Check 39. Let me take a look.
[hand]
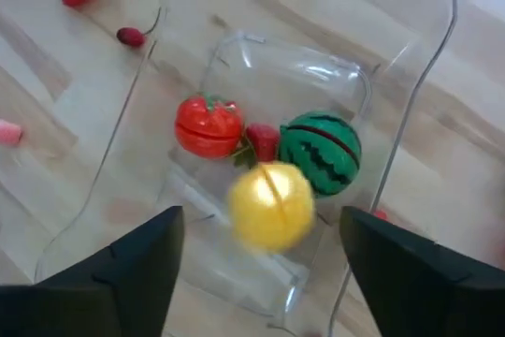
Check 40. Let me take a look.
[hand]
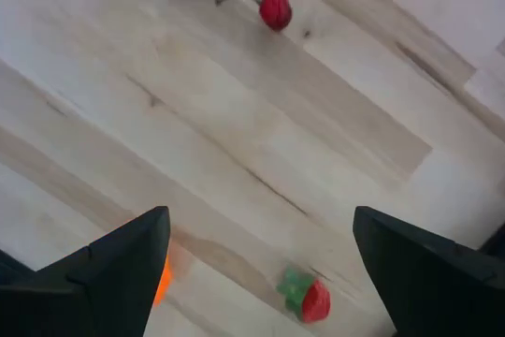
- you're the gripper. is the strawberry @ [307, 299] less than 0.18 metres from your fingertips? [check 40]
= Yes.
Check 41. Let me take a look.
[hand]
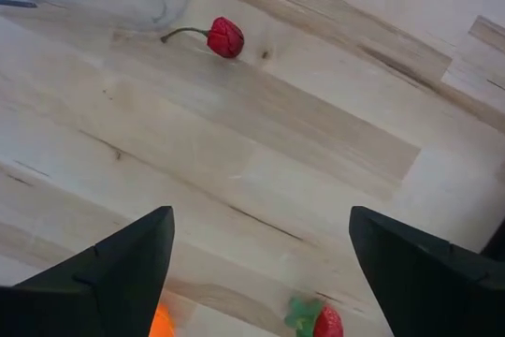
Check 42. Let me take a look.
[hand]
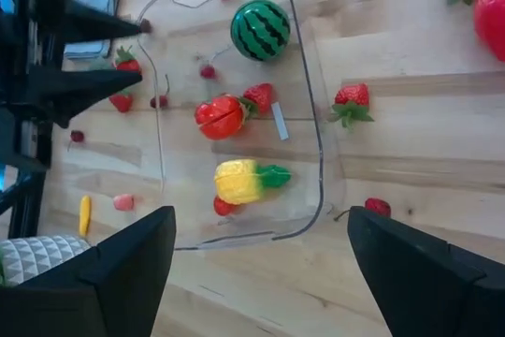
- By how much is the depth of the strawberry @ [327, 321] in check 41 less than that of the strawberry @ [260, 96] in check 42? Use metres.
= 0.121
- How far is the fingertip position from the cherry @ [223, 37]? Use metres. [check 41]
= 0.119
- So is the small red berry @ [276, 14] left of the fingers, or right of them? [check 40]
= right
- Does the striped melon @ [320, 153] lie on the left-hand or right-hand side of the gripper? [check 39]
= right
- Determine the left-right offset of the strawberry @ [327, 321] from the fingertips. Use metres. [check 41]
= right: 0.049
